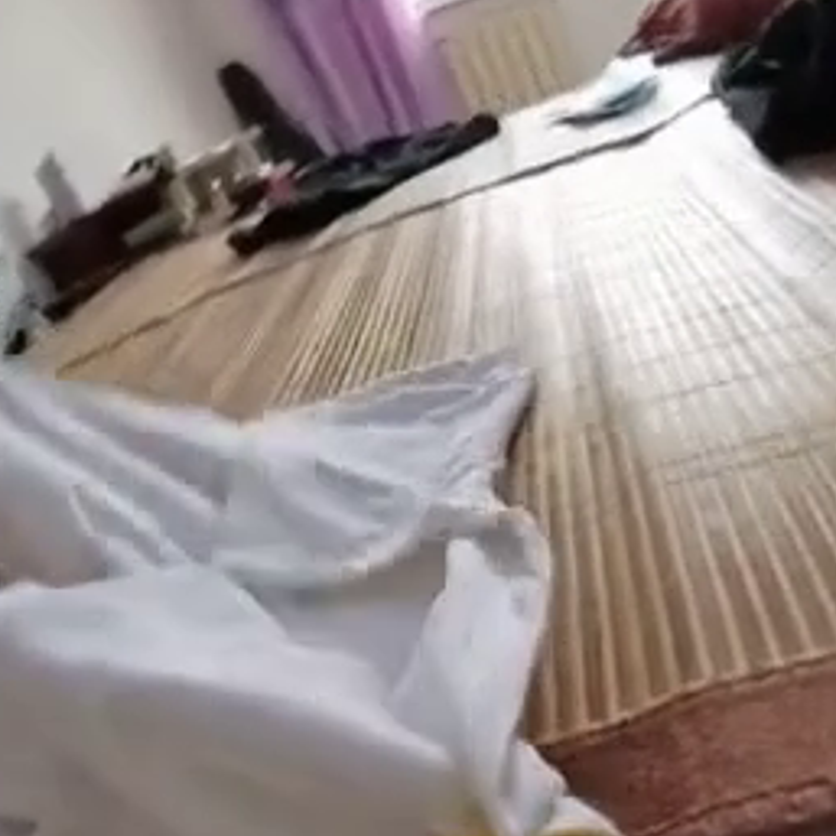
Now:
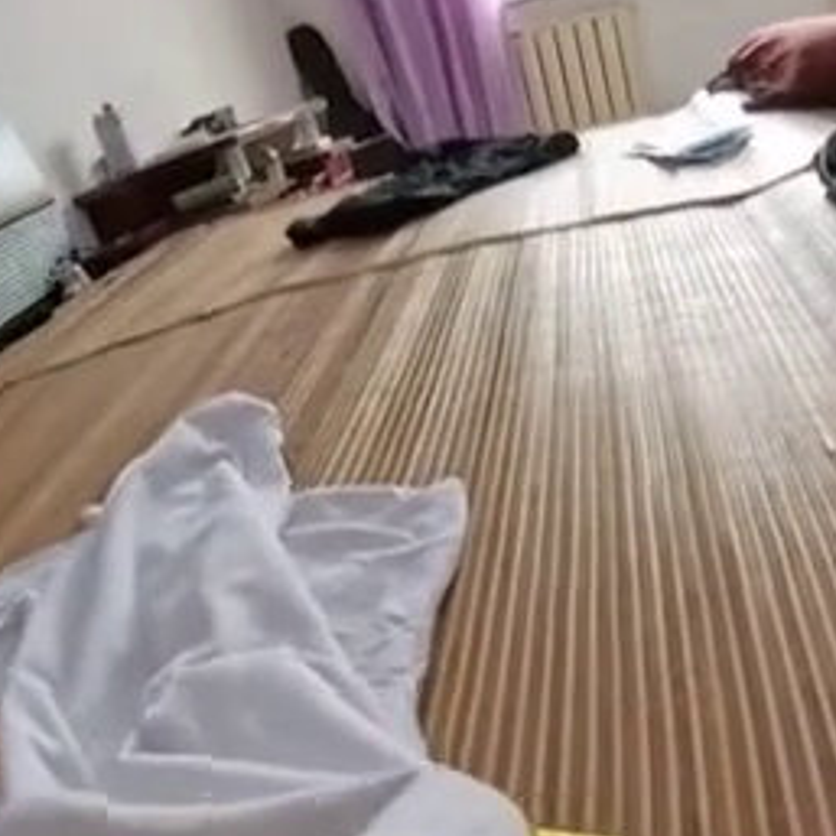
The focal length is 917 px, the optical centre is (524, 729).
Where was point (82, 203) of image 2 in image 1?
[35, 254]
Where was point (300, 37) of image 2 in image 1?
[231, 74]
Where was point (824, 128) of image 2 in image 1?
[723, 60]
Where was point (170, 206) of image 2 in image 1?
[121, 245]
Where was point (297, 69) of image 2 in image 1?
[231, 104]
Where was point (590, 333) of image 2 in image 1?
[506, 264]
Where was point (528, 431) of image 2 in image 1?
[448, 348]
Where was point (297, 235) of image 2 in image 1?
[238, 244]
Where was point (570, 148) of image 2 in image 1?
[493, 127]
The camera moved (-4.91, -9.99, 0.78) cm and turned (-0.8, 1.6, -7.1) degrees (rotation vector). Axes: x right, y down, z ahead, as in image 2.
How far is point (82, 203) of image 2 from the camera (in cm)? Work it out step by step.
Same point in image 1: (35, 254)
Lens distortion: too large to triangulate
Depth ≈ 239.7 cm
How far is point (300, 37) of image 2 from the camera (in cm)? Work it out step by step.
Same point in image 1: (231, 74)
Lens distortion: too large to triangulate
Depth ≈ 381.0 cm
